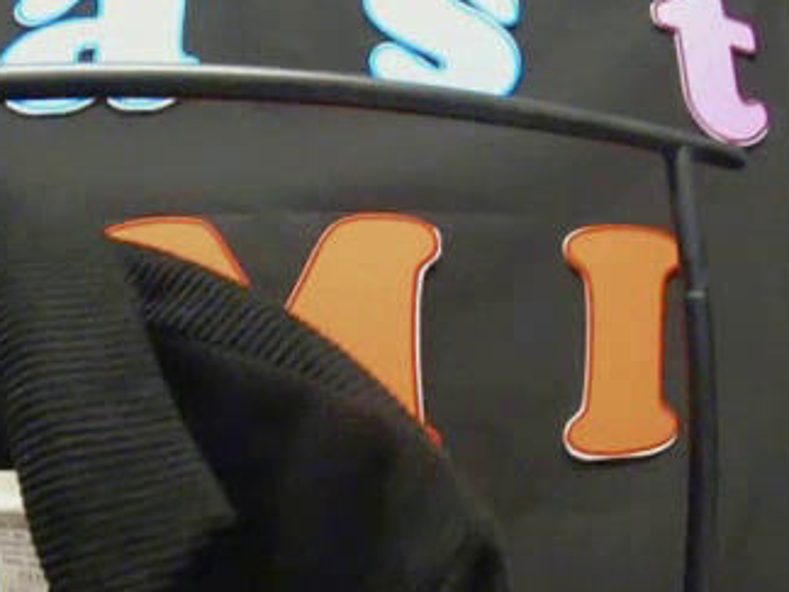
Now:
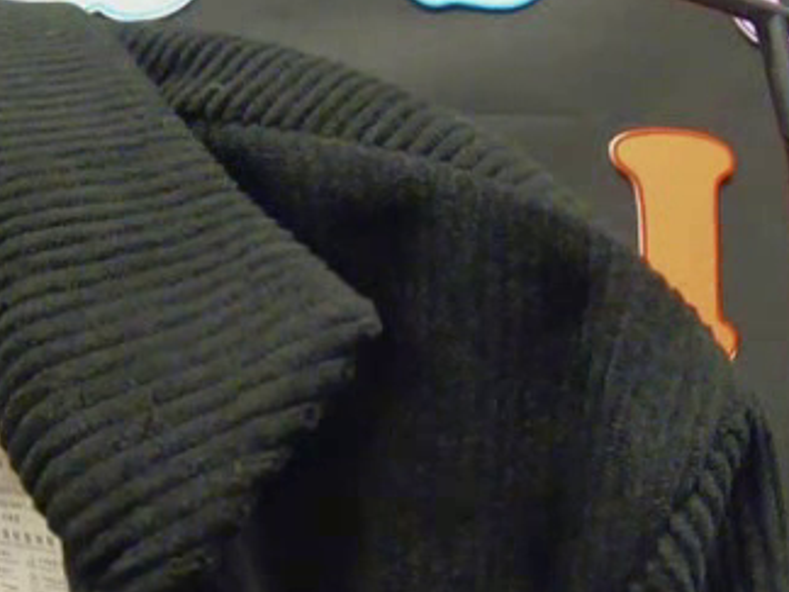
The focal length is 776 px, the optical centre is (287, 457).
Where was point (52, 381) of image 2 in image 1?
[72, 523]
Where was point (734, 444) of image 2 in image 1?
[466, 559]
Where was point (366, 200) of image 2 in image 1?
[268, 400]
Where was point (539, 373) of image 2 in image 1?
[361, 509]
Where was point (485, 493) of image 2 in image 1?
[328, 577]
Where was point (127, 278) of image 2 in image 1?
[122, 449]
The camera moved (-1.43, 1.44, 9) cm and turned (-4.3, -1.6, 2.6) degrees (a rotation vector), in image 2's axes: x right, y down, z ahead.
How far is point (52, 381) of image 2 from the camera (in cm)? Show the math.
Match in image 1: (72, 523)
Lens distortion: too large to triangulate
Depth by eye ≈ 10.5 cm
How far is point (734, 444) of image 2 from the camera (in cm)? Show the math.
Match in image 1: (466, 559)
Lens distortion: too large to triangulate
Depth by eye ≈ 10.4 cm
